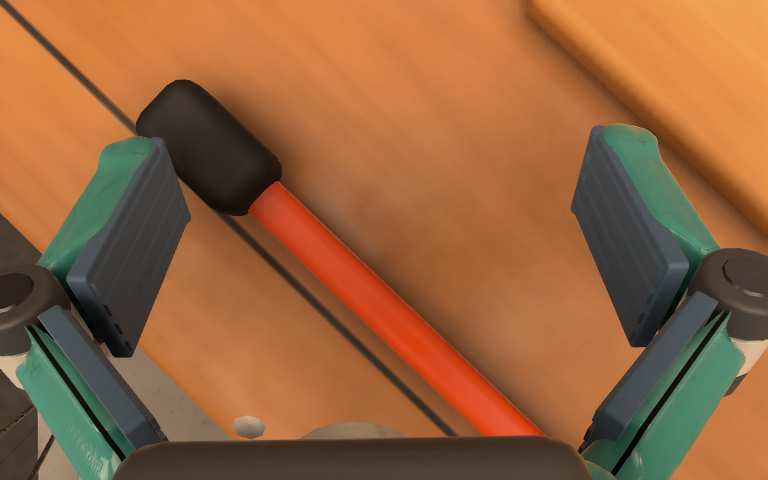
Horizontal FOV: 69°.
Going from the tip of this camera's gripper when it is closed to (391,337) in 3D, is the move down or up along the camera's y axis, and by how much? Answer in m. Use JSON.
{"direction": "down", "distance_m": 0.044}

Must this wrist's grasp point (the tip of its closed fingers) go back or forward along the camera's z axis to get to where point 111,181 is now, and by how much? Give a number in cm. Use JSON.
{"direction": "back", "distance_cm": 2.1}

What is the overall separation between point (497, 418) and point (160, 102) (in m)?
0.124

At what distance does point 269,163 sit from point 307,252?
0.027 metres

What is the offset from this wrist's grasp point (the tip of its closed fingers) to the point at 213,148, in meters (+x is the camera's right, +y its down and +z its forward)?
(-0.043, -0.007, 0.010)

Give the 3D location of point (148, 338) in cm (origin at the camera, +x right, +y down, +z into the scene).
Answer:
(-7.1, 3.0, 17.0)

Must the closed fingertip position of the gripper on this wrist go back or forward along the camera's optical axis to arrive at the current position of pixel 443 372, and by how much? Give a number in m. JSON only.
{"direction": "forward", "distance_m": 0.020}

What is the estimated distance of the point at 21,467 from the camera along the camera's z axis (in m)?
1.103

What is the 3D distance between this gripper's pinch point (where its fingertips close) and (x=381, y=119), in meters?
0.039

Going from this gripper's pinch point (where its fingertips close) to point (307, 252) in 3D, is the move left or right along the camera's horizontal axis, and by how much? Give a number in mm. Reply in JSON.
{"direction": "left", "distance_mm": 20}

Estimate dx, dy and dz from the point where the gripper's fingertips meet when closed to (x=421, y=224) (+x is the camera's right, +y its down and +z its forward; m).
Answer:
(0.013, 0.012, 0.033)

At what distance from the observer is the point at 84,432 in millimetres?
81

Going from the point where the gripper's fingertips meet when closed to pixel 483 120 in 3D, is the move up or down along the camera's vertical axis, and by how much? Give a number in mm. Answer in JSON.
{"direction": "up", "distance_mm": 19}

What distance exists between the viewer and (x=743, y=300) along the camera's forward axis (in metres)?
0.087

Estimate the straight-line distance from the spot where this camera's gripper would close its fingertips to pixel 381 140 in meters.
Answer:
0.036

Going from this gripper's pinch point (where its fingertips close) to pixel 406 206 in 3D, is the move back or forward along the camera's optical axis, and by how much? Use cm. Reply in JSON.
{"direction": "forward", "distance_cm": 3.3}

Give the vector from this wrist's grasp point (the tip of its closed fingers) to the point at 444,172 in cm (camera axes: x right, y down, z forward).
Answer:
(2.0, -0.4, 3.3)

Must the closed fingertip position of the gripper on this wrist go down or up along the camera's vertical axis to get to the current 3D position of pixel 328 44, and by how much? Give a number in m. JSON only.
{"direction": "up", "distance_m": 0.043}

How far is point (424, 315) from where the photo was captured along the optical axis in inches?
6.59
